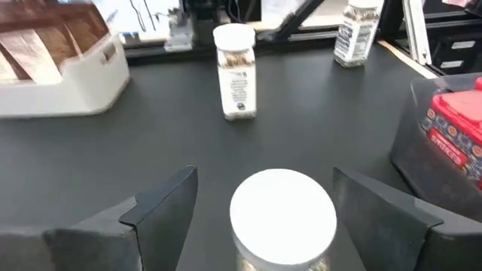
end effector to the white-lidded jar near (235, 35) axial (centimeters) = 19.3
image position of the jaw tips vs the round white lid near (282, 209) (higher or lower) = higher
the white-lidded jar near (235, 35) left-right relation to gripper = left
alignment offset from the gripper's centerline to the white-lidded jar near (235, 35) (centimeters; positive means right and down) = [-1.9, -7.1]
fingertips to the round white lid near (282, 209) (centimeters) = 1.4
